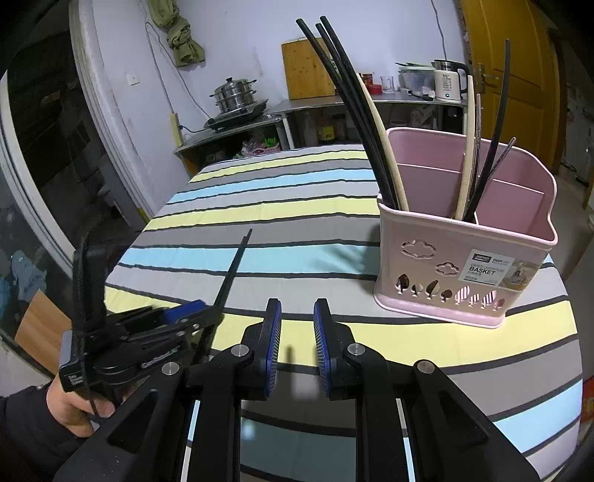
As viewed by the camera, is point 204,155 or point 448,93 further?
point 204,155

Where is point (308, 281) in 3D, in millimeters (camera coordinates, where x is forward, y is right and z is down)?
(246, 14, 36)

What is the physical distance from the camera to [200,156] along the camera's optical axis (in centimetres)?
140.8

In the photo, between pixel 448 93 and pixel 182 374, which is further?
pixel 448 93

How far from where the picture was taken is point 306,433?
0.134m

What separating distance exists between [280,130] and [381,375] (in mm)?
1254

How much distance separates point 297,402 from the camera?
156mm

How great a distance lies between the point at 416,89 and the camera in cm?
97.4

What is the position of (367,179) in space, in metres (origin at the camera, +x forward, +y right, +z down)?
(0.376, 0.128, -0.122)

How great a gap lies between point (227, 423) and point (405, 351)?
168 millimetres

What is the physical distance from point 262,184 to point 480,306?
419 millimetres

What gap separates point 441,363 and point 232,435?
0.589 ft

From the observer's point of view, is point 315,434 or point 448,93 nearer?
point 315,434

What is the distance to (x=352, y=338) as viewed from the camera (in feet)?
0.288

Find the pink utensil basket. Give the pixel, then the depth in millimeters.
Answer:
(464, 274), 134 millimeters

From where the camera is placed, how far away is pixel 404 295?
0.183 meters

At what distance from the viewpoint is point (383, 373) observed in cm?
6.4

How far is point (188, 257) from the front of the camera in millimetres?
329
